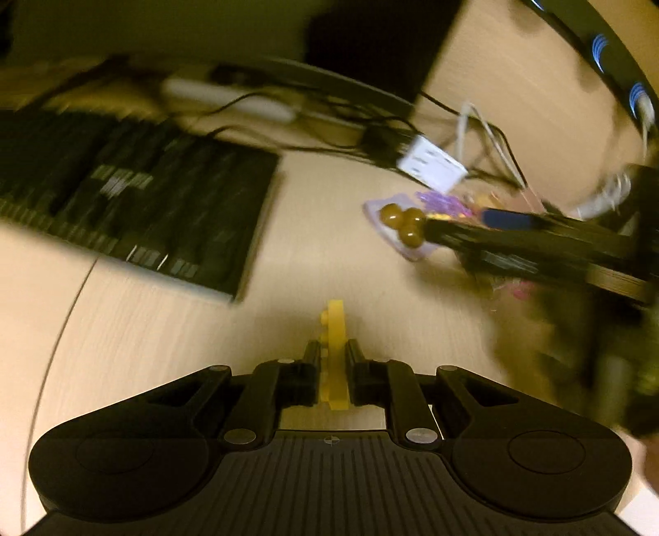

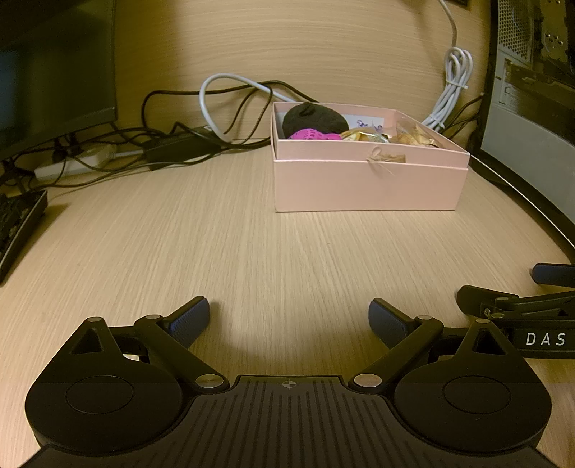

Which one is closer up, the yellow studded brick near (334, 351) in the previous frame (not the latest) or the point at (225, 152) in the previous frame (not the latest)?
yellow studded brick near (334, 351) in the previous frame (not the latest)

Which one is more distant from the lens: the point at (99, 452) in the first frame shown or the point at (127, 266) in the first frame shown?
point at (127, 266) in the first frame shown

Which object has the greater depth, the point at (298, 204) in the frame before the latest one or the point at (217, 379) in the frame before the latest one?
point at (298, 204) in the frame before the latest one

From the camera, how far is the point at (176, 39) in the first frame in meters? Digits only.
0.188

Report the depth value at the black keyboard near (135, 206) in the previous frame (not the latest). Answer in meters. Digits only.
0.172

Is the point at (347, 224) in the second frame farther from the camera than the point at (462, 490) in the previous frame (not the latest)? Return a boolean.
True

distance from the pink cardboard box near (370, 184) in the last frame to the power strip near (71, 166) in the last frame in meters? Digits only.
0.458

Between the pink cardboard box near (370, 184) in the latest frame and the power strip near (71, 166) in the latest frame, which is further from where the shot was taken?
power strip

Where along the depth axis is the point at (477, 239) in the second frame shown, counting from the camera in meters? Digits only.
0.218

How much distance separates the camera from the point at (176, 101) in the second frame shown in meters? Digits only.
0.360

